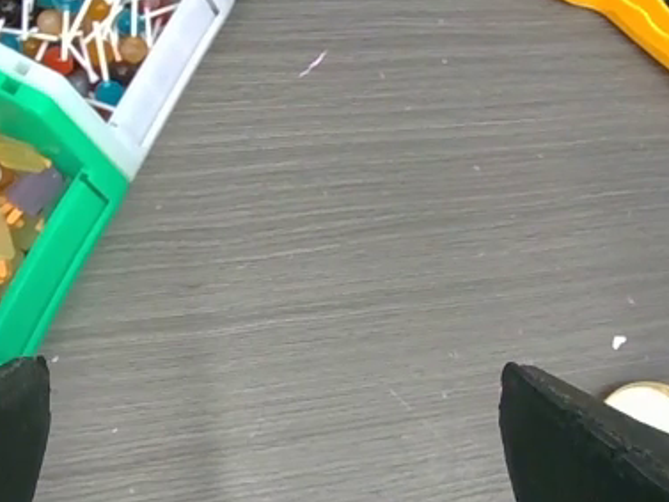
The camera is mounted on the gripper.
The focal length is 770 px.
depth check: point (x=536, y=476) beyond point (x=176, y=435)?
Options: No | Yes
Answer: No
What is the distance between the camera and point (x=570, y=501)?
Options: 0.116 m | 0.064 m
Answer: 0.116 m
Find the distance between point (x=259, y=274) and the camera.
Options: 0.289 m | 0.406 m | 0.205 m | 0.572 m
Answer: 0.406 m
Which is nearer to the camera, would you say: point (x=78, y=114) or point (x=472, y=20)?
Options: point (x=472, y=20) | point (x=78, y=114)
Answer: point (x=78, y=114)
Could you estimate how far point (x=141, y=488) is from the camera?
Options: 0.518 m | 0.250 m | 0.744 m | 0.360 m
Answer: 0.360 m
Report the point-to-point distance between point (x=570, y=501) and point (x=536, y=476). In metres, please.
Answer: 0.016 m.
Now find how far point (x=141, y=488) is from point (x=472, y=20).
Options: 0.240 m | 0.341 m
Answer: 0.341 m
what is distance between point (x=259, y=274) and point (x=78, y=114)
Options: 0.075 m | 0.044 m | 0.125 m
Answer: 0.125 m
